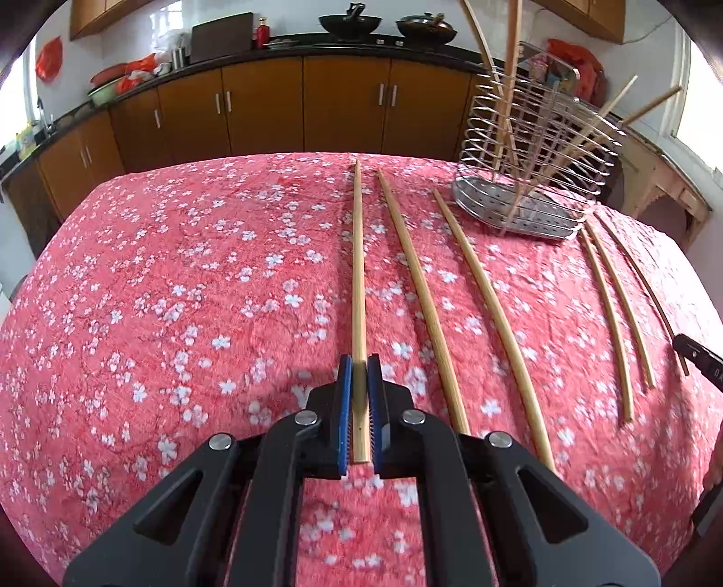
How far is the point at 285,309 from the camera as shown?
0.490ft

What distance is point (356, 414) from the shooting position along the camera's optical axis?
0.113 meters

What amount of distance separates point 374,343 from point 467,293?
7.0 centimetres

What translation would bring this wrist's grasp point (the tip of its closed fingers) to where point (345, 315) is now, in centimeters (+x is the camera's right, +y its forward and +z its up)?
(-0.8, 2.0, 2.3)

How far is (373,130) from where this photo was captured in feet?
3.774

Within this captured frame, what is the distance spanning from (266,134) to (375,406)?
4.539 ft

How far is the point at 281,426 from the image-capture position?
7.2cm

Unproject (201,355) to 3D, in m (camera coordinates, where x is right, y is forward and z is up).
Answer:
(-0.083, 0.126, -0.032)

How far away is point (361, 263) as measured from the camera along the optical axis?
6.73 inches

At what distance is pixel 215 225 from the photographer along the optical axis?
0.641ft

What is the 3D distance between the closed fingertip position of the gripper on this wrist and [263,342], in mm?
51

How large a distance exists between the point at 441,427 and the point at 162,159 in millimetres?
1703

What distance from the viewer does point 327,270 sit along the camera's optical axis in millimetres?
171

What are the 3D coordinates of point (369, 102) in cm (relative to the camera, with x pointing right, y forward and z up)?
(4.1, 103.8, 85.4)

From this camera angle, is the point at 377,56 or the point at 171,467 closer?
the point at 171,467

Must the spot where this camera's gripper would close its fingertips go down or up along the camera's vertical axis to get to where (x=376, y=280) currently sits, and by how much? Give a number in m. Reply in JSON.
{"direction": "up", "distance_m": 0.043}

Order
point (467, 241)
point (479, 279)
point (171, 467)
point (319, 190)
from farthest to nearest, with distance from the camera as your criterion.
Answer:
point (319, 190), point (467, 241), point (479, 279), point (171, 467)

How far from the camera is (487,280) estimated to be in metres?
0.168

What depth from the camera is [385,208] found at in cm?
22.0

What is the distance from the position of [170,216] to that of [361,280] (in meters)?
0.187

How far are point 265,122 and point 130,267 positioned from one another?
1.226m

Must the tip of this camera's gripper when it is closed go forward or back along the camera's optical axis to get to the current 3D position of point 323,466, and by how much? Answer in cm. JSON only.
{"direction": "back", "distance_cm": 6.7}

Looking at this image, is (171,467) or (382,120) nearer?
(171,467)

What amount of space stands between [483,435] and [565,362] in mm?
78

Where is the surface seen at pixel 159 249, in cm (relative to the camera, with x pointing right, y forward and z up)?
(-15.7, 17.5, 3.4)

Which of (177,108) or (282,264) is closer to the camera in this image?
(282,264)

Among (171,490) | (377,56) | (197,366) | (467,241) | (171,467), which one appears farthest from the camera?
(377,56)
